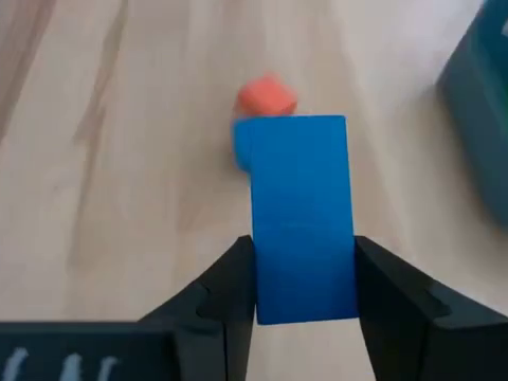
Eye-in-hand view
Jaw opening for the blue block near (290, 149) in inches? About 1 in.
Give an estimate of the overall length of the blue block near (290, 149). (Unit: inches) I'd say 2 in.
